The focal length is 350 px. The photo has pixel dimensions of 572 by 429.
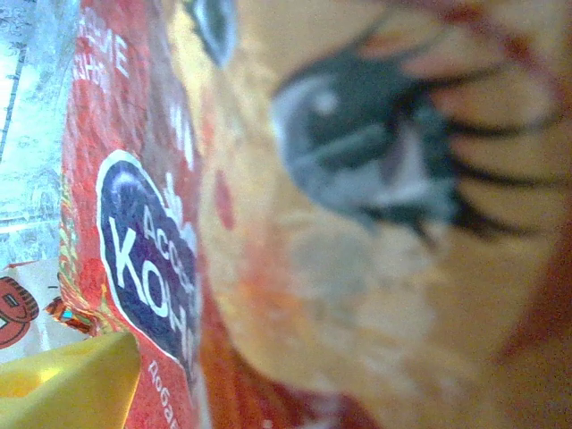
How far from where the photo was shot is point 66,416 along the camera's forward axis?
6.6 centimetres

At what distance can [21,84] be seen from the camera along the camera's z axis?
35.7cm

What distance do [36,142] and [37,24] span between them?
114 mm

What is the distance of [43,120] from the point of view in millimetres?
325

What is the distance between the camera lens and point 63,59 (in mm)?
268

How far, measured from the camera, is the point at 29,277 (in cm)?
26.4

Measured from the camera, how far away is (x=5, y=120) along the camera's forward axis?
424mm

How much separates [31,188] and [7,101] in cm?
11.2

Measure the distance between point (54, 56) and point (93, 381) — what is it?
30.3 cm

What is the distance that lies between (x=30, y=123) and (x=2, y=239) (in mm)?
321

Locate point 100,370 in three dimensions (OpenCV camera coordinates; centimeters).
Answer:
(-4.1, 3.5, 7.7)

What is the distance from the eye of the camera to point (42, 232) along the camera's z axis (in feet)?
1.262

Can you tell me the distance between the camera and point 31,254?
0.438m

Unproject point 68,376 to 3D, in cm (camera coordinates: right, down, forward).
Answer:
(-4.3, 3.2, 6.8)

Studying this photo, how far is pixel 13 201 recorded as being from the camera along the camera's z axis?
0.459 metres

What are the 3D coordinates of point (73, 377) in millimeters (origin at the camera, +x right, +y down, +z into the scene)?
(-42, 32, 69)
